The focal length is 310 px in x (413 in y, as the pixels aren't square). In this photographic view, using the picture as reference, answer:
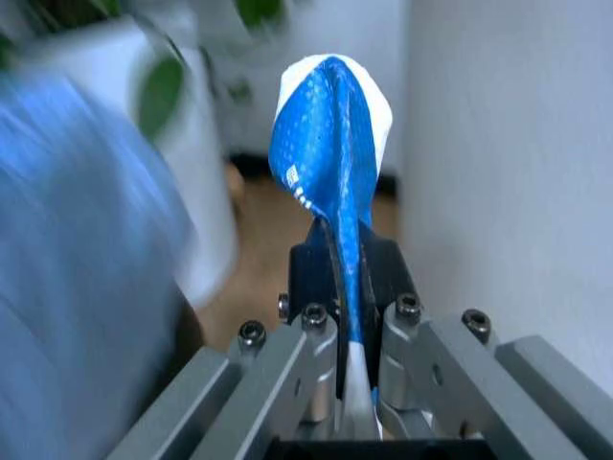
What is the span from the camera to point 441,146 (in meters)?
0.248

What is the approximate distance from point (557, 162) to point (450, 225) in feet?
0.306

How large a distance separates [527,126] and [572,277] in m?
0.074

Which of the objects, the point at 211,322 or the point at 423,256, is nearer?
the point at 423,256

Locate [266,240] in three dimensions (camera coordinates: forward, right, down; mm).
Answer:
(800, -92, 14)

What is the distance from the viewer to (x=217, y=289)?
2.327 ft

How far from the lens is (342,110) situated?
0.128m

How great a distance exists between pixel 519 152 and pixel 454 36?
7.2 centimetres

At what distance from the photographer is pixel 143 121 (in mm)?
360

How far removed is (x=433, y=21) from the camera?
8.97 inches

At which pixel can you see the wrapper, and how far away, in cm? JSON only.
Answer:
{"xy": [330, 154], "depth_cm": 13.2}

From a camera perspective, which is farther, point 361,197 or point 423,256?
point 423,256

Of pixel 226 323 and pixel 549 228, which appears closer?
pixel 549 228

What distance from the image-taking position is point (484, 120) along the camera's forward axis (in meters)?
0.201

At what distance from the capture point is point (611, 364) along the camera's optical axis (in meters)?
0.190

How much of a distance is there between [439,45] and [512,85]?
0.215 ft

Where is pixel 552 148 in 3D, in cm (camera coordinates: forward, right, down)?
(17.0, 13.8, -3.5)

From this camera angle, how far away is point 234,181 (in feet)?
2.982
